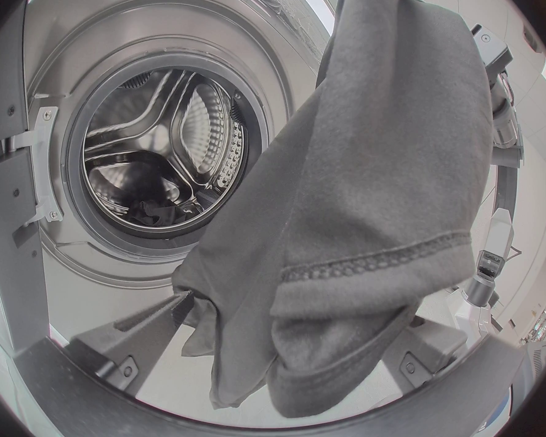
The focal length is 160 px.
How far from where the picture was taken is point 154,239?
0.251m

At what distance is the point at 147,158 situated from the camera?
0.356 metres

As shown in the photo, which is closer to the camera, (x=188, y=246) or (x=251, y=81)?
(x=251, y=81)

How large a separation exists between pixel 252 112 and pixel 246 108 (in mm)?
11

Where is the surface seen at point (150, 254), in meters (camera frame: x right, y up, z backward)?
(-0.200, -0.061, -0.219)

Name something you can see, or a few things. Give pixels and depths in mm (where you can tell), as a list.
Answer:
- garment [369, 179]
- steel drum [161, 153]: 373 mm

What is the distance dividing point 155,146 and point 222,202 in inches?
9.96

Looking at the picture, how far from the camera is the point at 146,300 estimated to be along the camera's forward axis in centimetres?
24.3

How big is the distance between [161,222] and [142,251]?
0.115 m

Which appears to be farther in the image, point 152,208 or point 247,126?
point 152,208

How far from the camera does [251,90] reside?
196 mm

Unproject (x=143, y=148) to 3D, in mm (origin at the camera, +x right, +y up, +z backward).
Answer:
(-342, 185, -325)

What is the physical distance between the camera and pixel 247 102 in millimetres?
206

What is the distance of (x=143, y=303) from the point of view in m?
0.239

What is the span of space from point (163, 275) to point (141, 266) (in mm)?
52

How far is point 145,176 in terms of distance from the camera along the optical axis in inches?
15.11

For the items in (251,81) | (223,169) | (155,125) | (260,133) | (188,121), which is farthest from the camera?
(223,169)

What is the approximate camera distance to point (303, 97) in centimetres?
26.5
